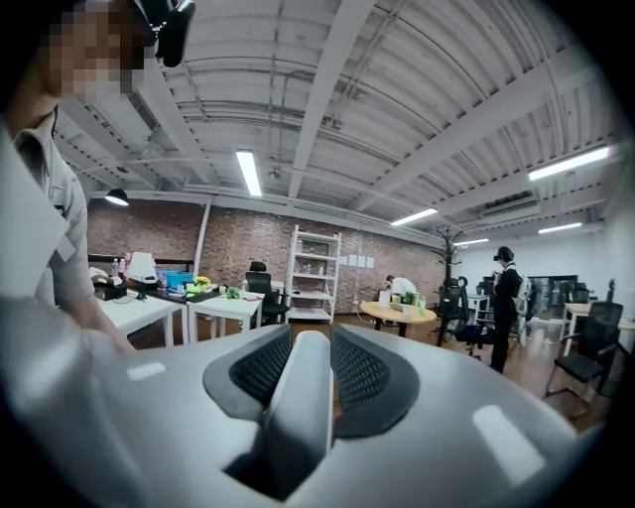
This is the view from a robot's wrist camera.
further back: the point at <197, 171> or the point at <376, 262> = The point at <376, 262>.
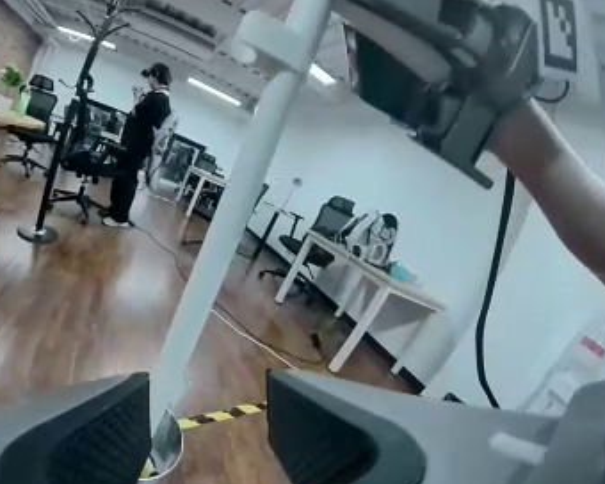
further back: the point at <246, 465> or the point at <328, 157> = The point at <328, 157>.
